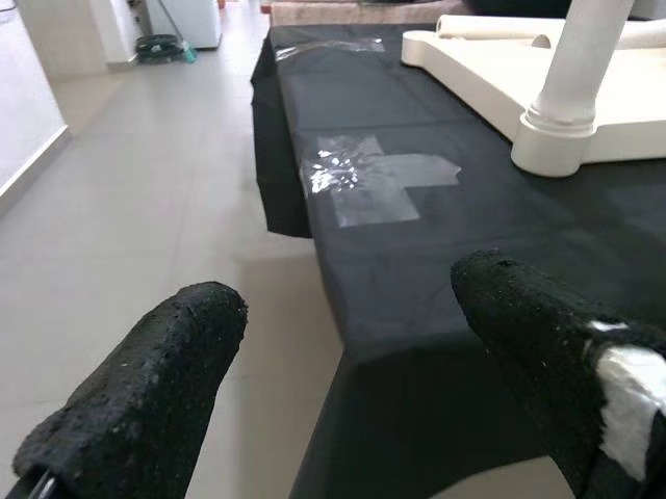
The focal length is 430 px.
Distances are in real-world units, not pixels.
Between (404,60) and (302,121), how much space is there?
0.25 m

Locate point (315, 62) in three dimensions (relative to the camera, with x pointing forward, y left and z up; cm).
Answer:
(56.9, 3.1, 25.2)

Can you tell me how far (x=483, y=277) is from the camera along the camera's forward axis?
9.2 cm

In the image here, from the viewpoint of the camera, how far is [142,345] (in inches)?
2.75

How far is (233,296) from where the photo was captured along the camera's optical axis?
102 mm

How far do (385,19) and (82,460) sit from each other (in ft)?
3.99

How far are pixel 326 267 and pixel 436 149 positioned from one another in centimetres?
17.4

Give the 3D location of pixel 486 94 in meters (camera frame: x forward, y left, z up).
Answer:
(0.404, -0.142, 0.149)

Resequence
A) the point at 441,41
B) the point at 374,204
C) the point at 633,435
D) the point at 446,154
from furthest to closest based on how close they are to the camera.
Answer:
the point at 441,41 > the point at 446,154 > the point at 374,204 > the point at 633,435

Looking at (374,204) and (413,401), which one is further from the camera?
(374,204)

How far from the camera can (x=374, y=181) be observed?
0.31 metres

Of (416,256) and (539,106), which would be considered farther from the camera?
(539,106)

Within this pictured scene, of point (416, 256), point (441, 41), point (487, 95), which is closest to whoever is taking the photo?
point (416, 256)

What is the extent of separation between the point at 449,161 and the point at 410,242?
0.12 m

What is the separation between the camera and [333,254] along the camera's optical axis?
0.788ft

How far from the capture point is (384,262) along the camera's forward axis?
0.760ft

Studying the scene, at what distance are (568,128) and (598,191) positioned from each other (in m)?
0.05

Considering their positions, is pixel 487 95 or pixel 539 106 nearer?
pixel 539 106

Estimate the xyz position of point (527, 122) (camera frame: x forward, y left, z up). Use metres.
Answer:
(0.313, -0.140, 0.094)

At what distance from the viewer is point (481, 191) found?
29.4 cm

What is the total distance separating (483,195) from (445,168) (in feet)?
0.14

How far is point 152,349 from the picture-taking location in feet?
0.23

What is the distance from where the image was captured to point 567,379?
0.214 feet
